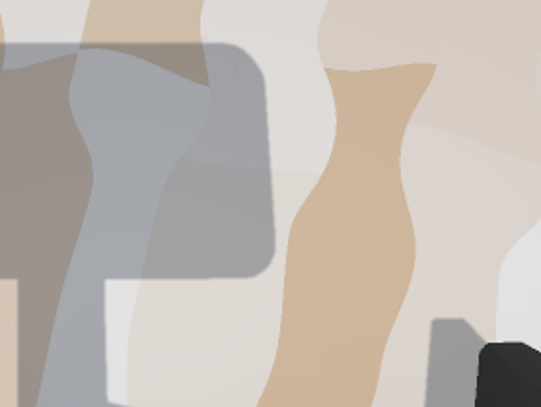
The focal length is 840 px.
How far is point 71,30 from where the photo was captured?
158 millimetres

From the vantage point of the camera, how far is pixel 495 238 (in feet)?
0.519

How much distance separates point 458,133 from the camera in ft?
0.537

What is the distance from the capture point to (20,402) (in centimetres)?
13.5

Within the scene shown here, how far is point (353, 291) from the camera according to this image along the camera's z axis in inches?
5.94

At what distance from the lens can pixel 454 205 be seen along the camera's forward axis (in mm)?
159

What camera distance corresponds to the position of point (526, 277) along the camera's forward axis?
15.7 centimetres

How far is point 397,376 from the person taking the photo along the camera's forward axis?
14.7 centimetres
